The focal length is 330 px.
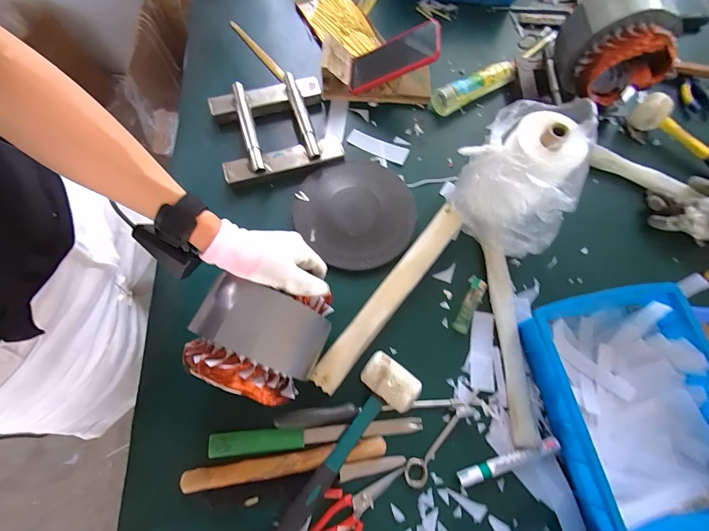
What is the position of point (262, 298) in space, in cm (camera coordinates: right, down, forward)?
(-9.6, 3.5, 34.5)

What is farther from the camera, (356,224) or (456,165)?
(456,165)

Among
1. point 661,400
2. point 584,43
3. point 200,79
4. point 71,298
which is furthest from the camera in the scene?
point 200,79

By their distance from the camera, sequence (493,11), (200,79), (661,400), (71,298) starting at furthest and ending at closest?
(493,11) > (200,79) > (661,400) > (71,298)

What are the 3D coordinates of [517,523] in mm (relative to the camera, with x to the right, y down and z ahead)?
(200, 316, 402)

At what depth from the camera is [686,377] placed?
41.8cm

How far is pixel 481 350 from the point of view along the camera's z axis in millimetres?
480

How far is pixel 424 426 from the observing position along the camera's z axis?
0.44 metres

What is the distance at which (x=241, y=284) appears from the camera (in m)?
0.35

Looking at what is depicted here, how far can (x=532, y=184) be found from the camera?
1.316 feet

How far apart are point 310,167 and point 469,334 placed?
365mm

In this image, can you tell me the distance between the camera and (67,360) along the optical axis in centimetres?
39.0

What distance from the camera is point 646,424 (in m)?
0.42

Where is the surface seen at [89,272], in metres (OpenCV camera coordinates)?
(-0.322, 0.008, 0.399)

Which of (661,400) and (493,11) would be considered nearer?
(661,400)

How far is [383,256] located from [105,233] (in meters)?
0.38

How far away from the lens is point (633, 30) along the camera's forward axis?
47.6 cm

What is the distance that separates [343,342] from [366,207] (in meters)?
0.22

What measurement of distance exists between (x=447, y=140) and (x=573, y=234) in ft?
0.93

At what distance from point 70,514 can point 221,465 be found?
97.3 centimetres

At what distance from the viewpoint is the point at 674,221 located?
534mm

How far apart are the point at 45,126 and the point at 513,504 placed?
62.4 cm

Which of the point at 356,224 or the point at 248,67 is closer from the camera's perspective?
the point at 356,224
